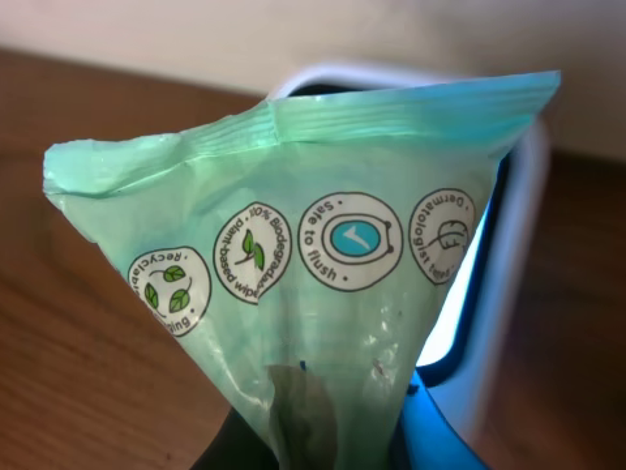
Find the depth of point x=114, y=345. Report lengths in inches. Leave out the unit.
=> 8.3
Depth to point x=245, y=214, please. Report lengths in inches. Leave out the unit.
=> 2.9
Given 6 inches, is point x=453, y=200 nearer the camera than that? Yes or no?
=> yes
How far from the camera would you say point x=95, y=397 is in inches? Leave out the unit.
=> 8.1
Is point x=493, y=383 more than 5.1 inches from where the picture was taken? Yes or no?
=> yes
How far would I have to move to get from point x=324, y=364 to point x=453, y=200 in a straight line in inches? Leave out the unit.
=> 1.4
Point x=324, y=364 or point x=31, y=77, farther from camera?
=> point x=31, y=77
